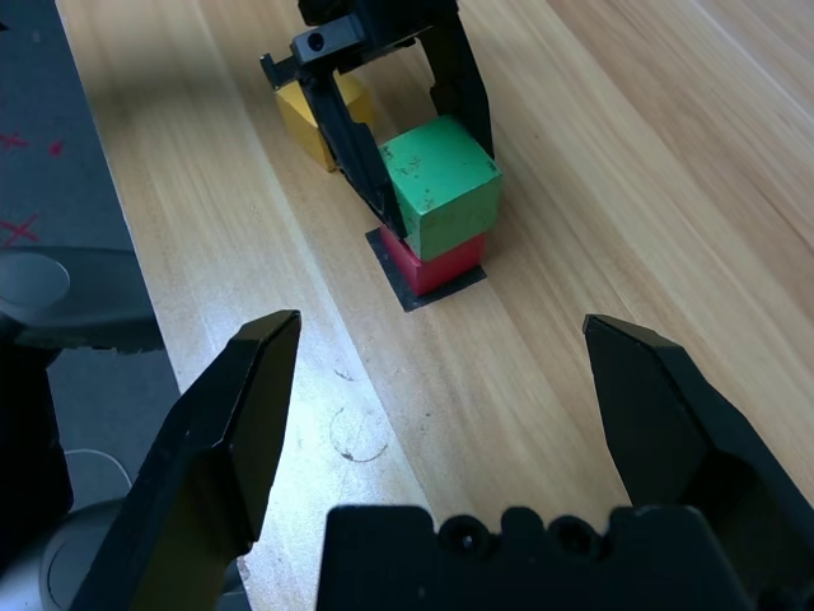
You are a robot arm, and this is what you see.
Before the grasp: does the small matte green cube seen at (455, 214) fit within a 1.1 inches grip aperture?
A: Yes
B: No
B
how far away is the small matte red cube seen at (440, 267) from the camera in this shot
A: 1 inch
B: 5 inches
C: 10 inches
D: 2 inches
C
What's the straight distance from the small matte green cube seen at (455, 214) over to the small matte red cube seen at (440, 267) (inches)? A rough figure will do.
2 inches
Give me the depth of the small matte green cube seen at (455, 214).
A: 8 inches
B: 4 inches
A
